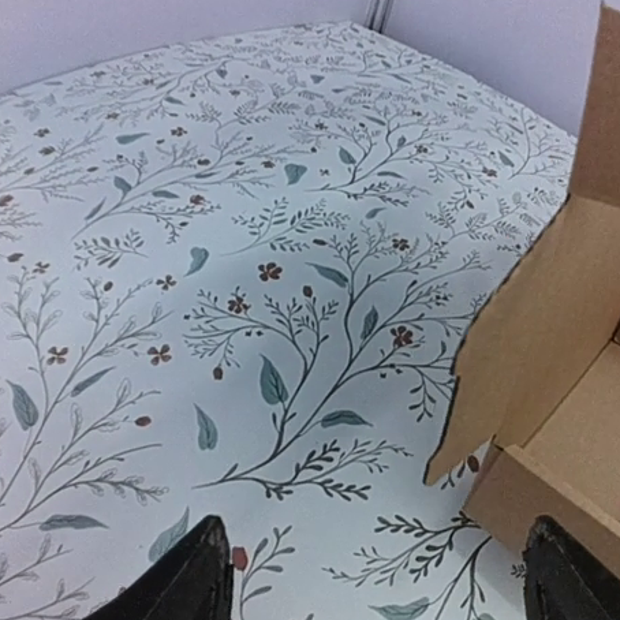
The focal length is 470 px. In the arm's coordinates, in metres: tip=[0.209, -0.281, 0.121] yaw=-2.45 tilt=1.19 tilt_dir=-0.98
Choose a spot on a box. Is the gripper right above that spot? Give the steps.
Box: at (609, 398)
Where the gripper would land: (310, 599)
Error right in the picture ≈ 0.168 m
Error up in the picture ≈ 0.109 m
Picture right, in the arm's axes = (cos(yaw), sin(yaw)) = (cos(-2.45), sin(-2.45)) = (-0.770, -0.638)
Picture up, in the arm's axes = (-sin(yaw), cos(yaw)) = (0.638, -0.770)
Move = error right * picture right + error up * picture up = 0.168 * (-0.770, -0.638) + 0.109 * (0.638, -0.770) = (-0.060, -0.191) m
Target = tip + move = (0.209, -0.281) + (-0.060, -0.191) = (0.149, -0.472) m
Length of the move = sqrt((-0.060)^2 + (-0.191)^2) = 0.200 m
Lined up (within 0.02 m)? 0.200 >= 0.02, so no
